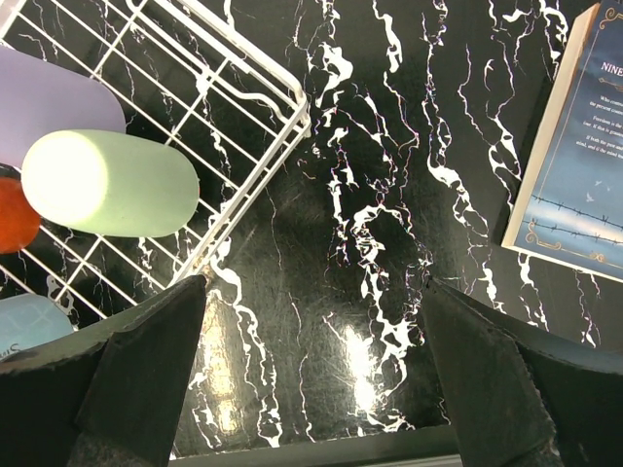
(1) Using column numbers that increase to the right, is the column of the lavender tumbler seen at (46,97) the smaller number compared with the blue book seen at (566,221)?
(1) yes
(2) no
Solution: (1)
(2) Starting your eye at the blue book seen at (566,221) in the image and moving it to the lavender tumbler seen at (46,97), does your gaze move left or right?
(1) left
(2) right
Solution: (1)
